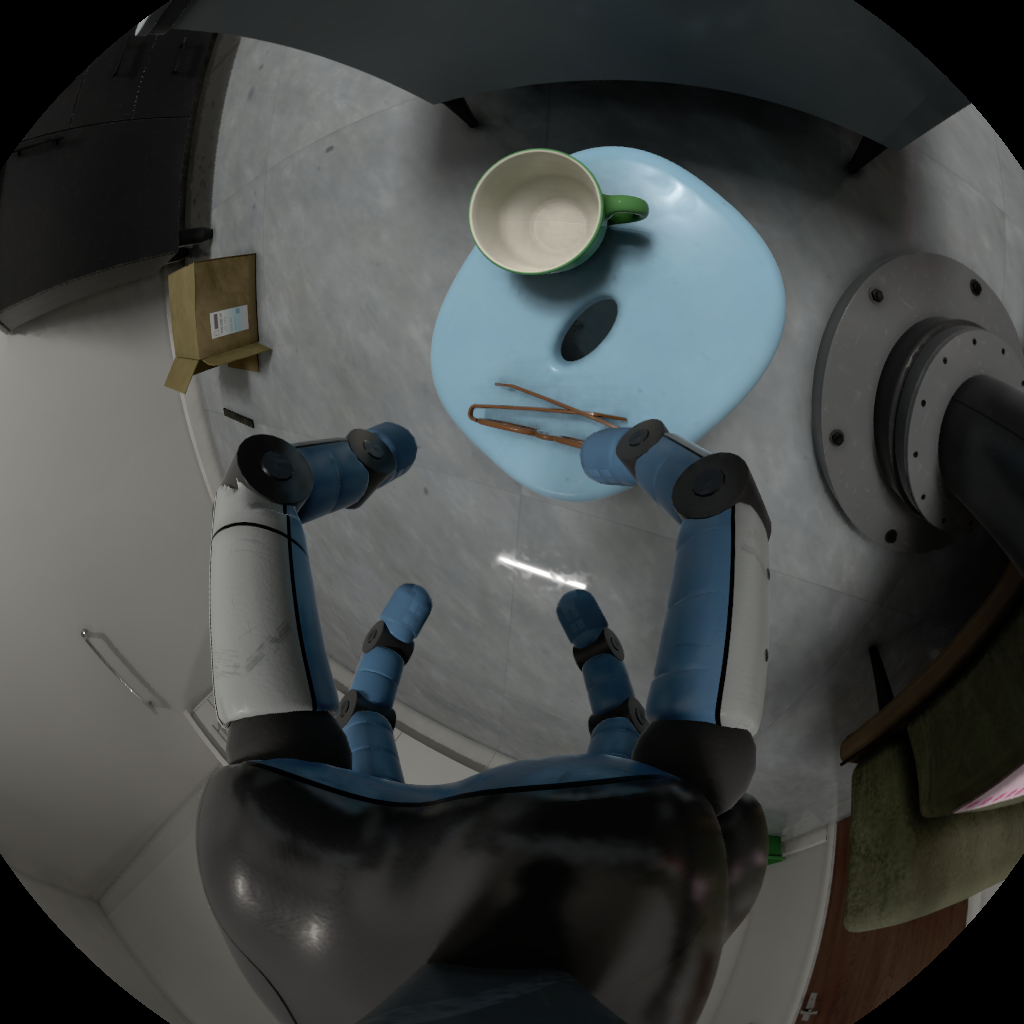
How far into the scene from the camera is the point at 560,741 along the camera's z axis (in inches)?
46.94

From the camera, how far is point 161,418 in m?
1.024

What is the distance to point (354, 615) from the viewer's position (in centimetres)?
135.9

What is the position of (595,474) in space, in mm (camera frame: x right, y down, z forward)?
(26, -12, 114)

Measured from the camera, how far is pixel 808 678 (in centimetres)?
61.6

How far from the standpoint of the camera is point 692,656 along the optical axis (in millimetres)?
46

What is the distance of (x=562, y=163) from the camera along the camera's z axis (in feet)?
0.508

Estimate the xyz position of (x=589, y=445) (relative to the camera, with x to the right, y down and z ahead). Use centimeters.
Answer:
(2.4, -2.1, 11.3)

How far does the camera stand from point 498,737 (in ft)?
4.588

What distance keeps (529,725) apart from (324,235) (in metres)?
1.609

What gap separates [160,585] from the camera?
3.796 feet

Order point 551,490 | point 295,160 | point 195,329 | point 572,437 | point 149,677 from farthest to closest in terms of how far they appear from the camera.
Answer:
1. point 149,677
2. point 195,329
3. point 295,160
4. point 551,490
5. point 572,437

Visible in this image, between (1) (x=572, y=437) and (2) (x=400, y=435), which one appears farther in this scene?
(1) (x=572, y=437)

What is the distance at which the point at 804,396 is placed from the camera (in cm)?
40.7

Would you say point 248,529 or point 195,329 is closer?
point 248,529

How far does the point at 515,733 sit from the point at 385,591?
77.6 cm

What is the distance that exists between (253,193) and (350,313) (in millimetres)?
609

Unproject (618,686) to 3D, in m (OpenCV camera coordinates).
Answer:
(0.040, 0.065, 0.124)

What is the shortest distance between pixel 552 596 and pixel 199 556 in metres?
1.714

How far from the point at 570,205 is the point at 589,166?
0.126 ft

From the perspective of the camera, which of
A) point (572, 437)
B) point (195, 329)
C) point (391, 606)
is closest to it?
point (391, 606)

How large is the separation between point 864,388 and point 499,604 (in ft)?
2.884

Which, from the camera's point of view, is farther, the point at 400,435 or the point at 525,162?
the point at 525,162
